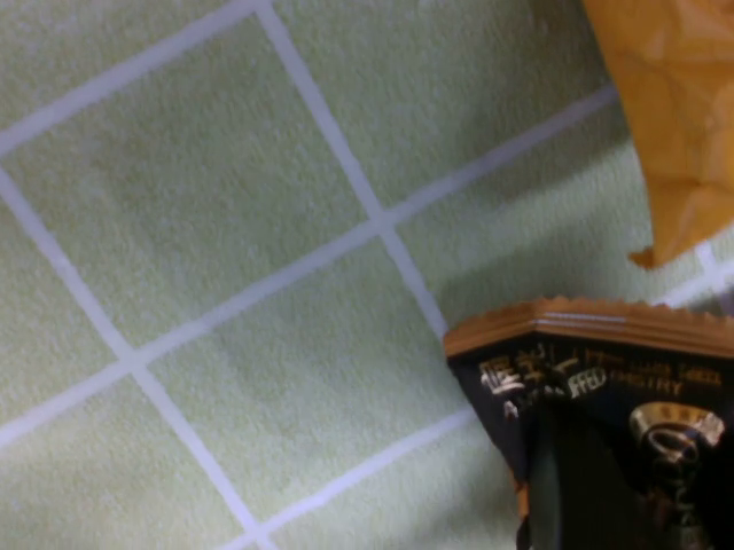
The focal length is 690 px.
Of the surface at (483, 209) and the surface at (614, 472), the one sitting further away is the surface at (483, 209).
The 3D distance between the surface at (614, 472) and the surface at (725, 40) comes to 64 mm.
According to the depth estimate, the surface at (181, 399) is 133 mm from the camera.
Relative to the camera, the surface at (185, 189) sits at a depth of 124 mm.
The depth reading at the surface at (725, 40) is 101 mm.
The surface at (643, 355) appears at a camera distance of 106 mm.
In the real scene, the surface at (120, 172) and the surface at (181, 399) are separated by 44 mm, point to point.
